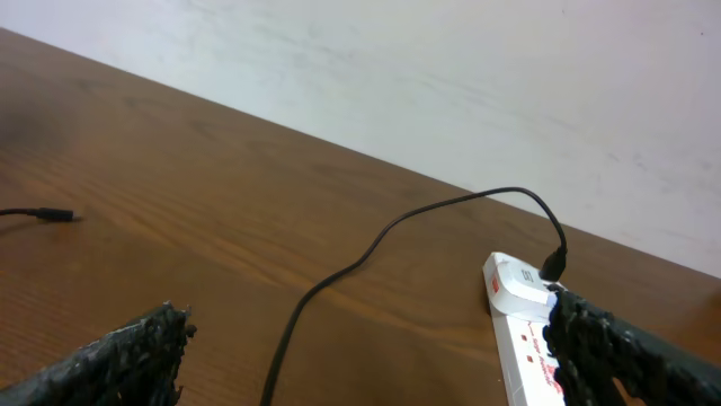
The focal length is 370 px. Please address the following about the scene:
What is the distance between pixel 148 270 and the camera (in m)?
0.299

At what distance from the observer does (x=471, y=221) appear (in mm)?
512

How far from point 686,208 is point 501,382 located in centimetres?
50.3

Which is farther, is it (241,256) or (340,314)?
(241,256)

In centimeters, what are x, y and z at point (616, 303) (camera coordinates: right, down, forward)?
(30.9, 12.2, 43.1)

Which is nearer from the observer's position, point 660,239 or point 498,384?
point 498,384

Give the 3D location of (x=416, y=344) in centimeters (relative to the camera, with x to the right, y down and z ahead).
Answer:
(5.0, 12.1, 30.7)

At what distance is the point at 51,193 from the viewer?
34.4 centimetres

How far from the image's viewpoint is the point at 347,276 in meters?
0.356

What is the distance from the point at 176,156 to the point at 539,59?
50.8 centimetres

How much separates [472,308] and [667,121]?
0.426 meters

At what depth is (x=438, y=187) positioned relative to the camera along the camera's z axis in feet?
1.903

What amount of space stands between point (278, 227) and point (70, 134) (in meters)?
0.287

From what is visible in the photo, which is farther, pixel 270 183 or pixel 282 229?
pixel 270 183

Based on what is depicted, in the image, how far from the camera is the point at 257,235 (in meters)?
0.372

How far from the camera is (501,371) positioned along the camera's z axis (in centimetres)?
30.5

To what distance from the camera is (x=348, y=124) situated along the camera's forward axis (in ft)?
2.008

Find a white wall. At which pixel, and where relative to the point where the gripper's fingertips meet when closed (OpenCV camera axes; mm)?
(452, 68), offset (142, -231, 446)
